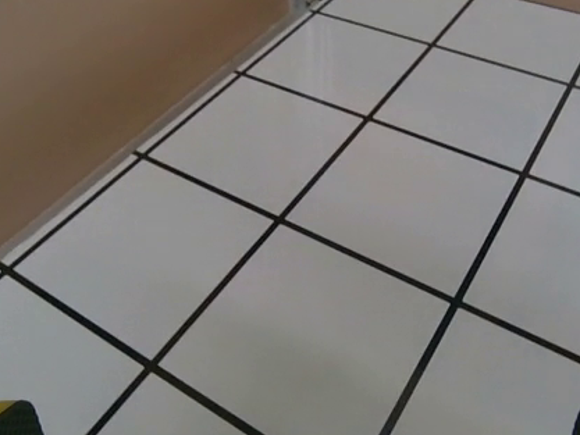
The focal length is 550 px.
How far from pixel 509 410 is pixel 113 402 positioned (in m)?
0.164

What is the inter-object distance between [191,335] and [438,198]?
0.495 ft

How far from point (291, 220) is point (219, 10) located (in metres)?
0.210

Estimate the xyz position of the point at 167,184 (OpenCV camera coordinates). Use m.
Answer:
(-0.070, -0.019, 0.319)

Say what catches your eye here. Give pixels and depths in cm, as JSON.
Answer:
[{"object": "side wall", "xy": [39, 128], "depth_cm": 32.0}]

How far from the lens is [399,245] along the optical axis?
280 millimetres

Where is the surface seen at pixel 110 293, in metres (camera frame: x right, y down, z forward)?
(-0.087, 0.037, 0.269)

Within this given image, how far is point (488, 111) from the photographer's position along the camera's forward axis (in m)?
0.349

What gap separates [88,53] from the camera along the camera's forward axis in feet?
1.098

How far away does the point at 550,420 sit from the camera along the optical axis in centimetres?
21.6

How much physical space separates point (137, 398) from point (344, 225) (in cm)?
13.2

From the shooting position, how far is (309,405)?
0.226 meters

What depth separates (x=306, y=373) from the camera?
0.773 ft

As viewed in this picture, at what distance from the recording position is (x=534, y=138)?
0.330 metres

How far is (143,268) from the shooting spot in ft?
0.912

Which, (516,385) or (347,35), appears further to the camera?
(347,35)

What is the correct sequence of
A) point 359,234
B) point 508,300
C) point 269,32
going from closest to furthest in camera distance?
point 508,300, point 359,234, point 269,32

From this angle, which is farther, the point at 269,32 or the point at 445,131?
the point at 269,32
